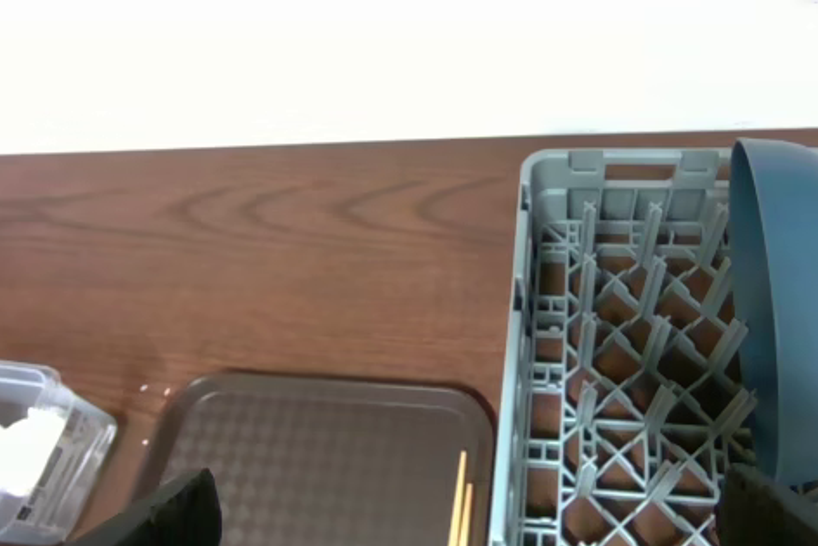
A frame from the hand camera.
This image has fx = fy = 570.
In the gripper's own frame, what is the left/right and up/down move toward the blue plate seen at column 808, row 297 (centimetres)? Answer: Move 14.2 centimetres right and 2.3 centimetres down.
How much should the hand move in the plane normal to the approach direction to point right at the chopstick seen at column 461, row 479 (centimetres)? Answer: Go 1.1 centimetres left and 23.9 centimetres down.
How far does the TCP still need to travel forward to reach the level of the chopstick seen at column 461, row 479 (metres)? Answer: Roughly 0.280 metres ahead of the tips.
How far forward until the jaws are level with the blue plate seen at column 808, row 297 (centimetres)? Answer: 14.8 centimetres from the fingertips.
